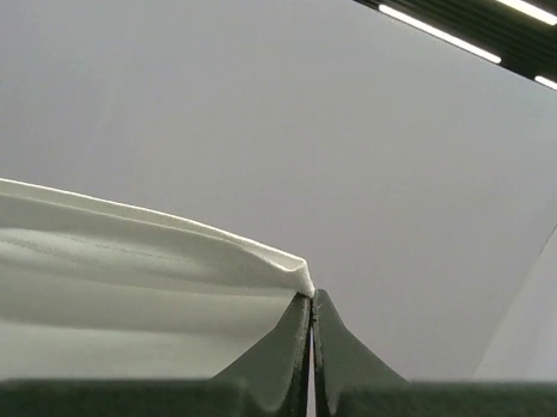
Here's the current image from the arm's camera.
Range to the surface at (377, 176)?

76.1 cm

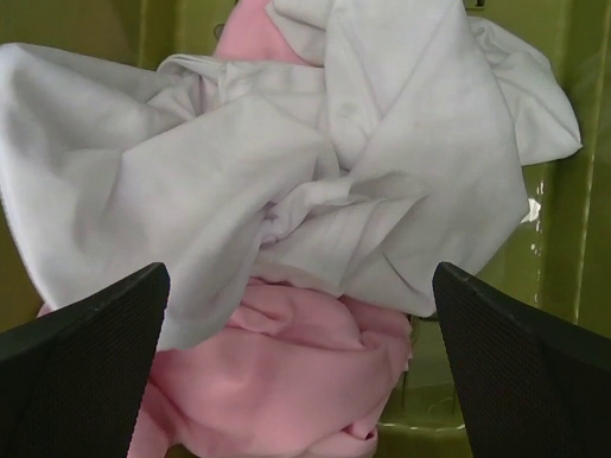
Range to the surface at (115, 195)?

19.5 cm

